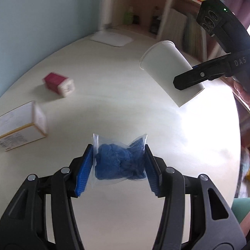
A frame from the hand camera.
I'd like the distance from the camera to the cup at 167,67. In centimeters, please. It's roughly 13.8 centimeters from the lens.
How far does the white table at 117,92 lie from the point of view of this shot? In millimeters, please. About 215 millimeters from the camera.
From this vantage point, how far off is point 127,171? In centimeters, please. It's 10.0 centimeters away.
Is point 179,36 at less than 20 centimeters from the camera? No
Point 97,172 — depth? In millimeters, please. 99 millimeters from the camera.
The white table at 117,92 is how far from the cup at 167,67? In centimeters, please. Straight line: 10.6 centimeters.
